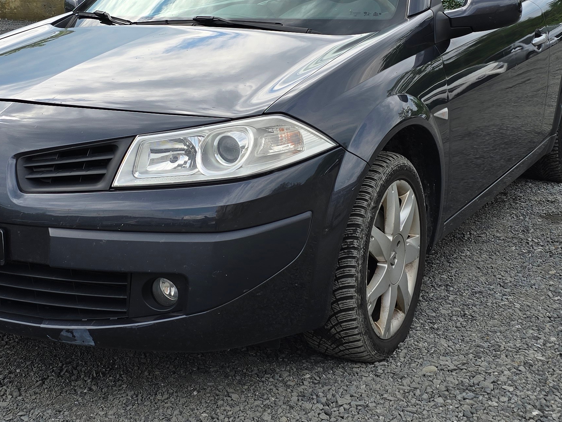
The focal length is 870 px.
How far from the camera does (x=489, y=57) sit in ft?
11.8

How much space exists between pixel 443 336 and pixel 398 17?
1141 mm

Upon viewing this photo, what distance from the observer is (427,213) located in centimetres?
313

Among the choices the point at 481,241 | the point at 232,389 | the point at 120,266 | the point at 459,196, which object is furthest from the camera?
the point at 481,241

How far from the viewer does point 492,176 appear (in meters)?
3.81

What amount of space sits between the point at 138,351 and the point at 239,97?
2.57 ft

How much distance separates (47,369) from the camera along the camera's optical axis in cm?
282

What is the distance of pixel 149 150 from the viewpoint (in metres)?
2.37

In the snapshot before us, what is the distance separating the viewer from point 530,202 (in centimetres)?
468

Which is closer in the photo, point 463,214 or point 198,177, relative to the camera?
point 198,177

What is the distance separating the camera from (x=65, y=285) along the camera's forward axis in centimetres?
242

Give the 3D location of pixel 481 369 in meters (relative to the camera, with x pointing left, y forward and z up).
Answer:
(-0.64, 2.88, -0.51)

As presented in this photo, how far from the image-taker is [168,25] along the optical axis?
129 inches

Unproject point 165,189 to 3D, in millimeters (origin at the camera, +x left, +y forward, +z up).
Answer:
(308, 2319, 58)

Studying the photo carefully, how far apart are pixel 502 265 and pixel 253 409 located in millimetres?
1601

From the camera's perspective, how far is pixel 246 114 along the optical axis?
2421 mm

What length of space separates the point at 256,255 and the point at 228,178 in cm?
22

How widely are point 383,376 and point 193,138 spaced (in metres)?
1.01

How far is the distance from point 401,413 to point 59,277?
3.47ft

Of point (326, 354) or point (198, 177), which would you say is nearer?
point (198, 177)

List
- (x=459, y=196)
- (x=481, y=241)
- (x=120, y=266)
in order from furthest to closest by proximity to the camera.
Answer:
1. (x=481, y=241)
2. (x=459, y=196)
3. (x=120, y=266)

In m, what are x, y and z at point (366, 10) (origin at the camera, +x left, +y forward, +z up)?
(-0.31, 3.18, 0.74)

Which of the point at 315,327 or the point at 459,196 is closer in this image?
the point at 315,327
